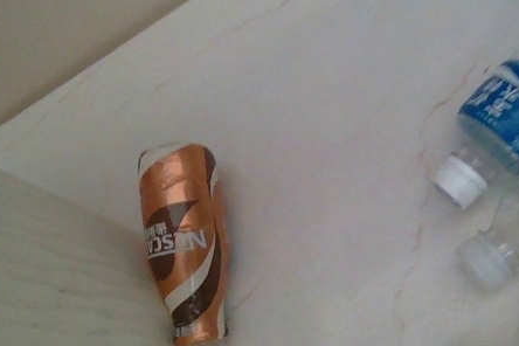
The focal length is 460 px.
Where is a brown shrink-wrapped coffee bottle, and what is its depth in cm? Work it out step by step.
Position in the image: (184, 253)
Endpoints: (150, 271), (228, 259)
Size in pixels = sqrt((228 - 150)**2 + (271 - 259)**2) = 79 px
Physical size ~ 5.3 cm
Distance from the camera = focal length * physical size / size in pixels = 460 * 5.3 / 79 = 30.9 cm
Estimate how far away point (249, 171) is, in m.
0.36
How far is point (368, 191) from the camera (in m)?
0.33
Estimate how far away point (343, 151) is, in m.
0.35
